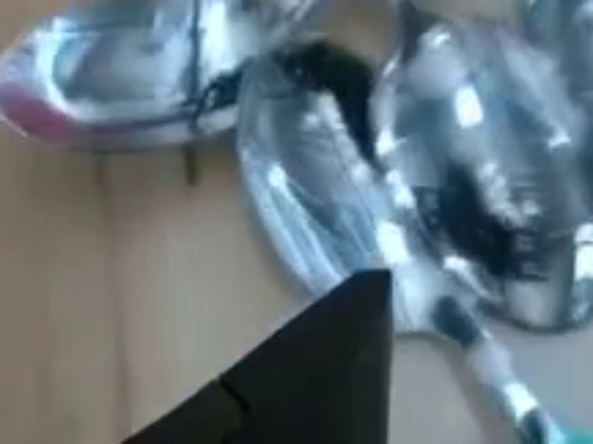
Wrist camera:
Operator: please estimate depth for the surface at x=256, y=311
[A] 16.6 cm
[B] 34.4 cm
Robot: [A]
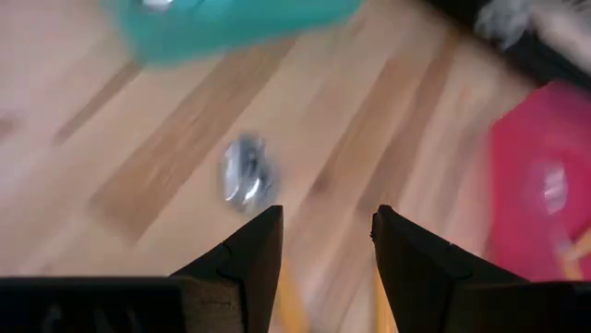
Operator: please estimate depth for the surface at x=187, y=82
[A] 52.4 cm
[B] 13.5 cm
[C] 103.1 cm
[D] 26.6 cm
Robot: [D]
